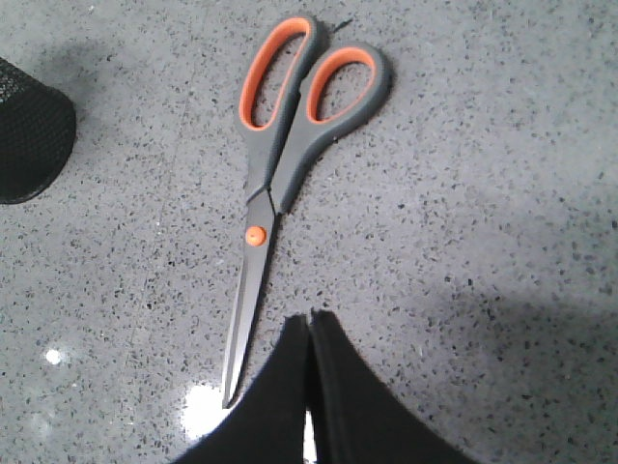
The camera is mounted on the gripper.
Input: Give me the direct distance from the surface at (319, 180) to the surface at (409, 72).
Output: 7.1 centimetres
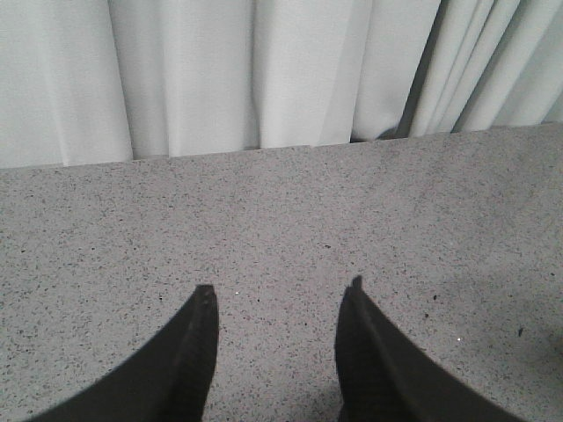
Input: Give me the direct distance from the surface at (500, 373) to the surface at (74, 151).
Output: 44.9 centimetres
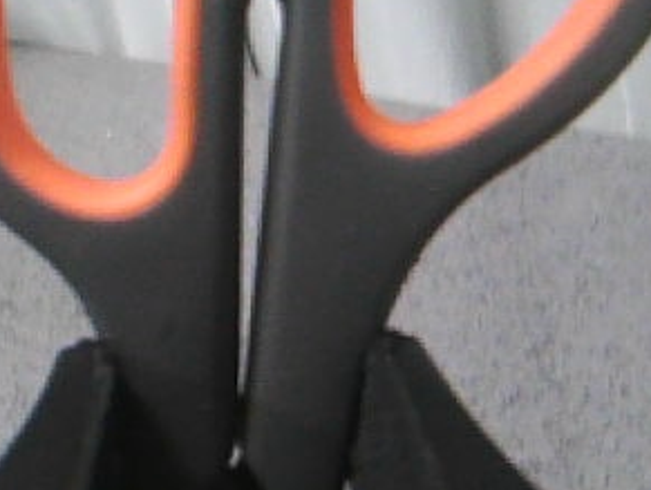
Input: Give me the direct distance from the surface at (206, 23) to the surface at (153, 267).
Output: 2.6 centimetres
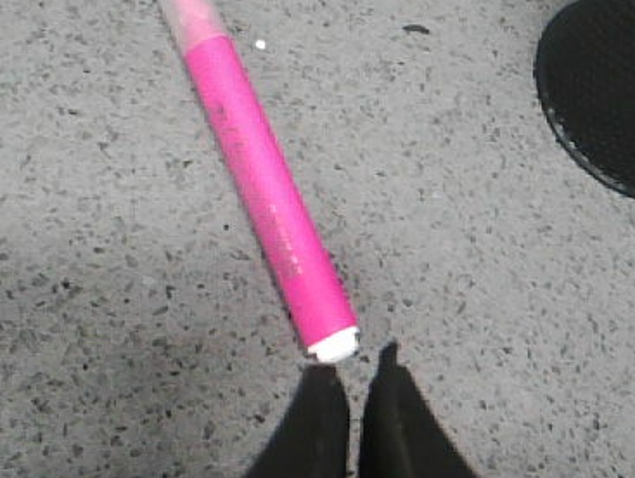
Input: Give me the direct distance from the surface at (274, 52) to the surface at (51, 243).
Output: 8.9 centimetres
